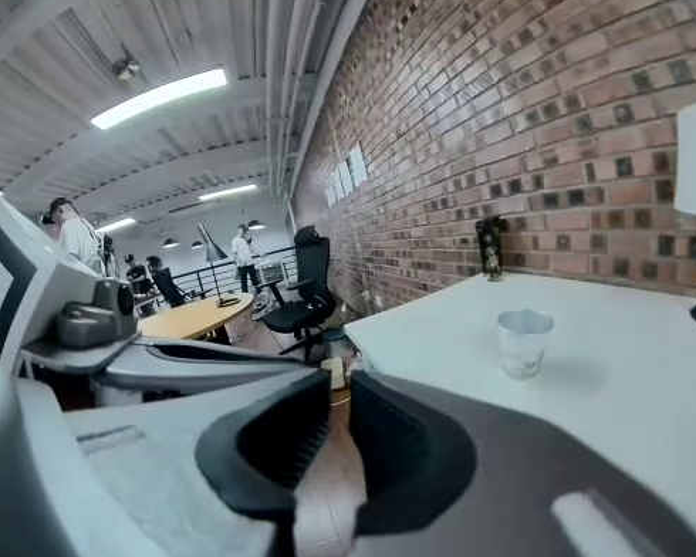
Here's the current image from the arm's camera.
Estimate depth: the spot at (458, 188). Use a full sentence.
The spot at (458, 188) lies at roughly 792 millimeters from the camera.
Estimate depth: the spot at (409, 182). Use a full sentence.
The spot at (409, 182) lies at roughly 1068 millimeters from the camera.
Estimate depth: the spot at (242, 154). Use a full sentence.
The spot at (242, 154) lies at roughly 3272 millimeters from the camera.
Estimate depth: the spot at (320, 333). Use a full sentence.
The spot at (320, 333) lies at roughly 1961 millimeters from the camera.
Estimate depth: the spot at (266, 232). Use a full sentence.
The spot at (266, 232) lies at roughly 4515 millimeters from the camera.
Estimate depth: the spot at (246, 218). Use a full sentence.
The spot at (246, 218) lies at roughly 4367 millimeters from the camera.
